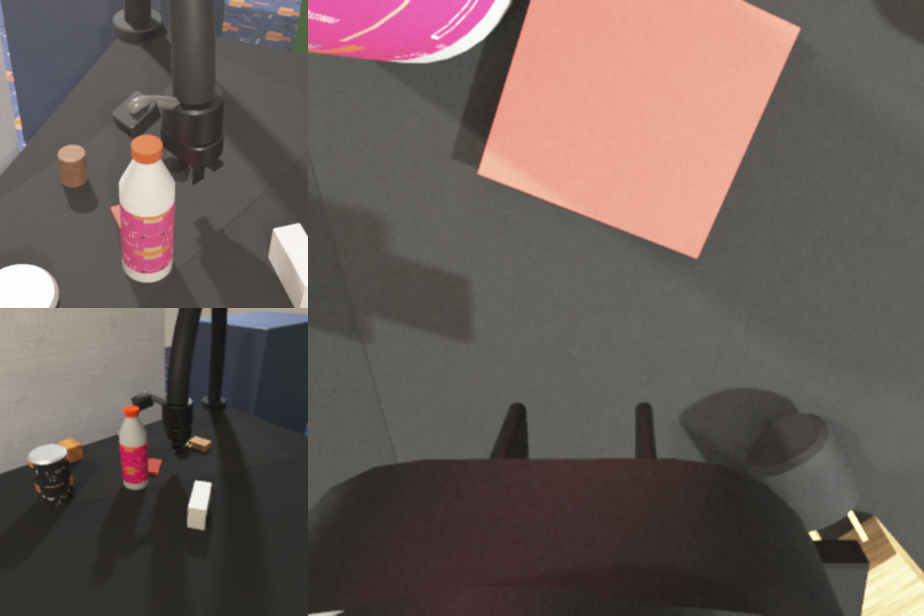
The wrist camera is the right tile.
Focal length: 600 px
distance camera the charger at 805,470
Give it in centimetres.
About 15.9 cm
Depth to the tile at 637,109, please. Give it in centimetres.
About 14.3 cm
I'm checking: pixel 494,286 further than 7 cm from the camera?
Yes
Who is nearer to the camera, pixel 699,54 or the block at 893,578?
Pixel 699,54
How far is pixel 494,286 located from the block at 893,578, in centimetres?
About 14.9 cm
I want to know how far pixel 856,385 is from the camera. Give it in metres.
About 0.176 m
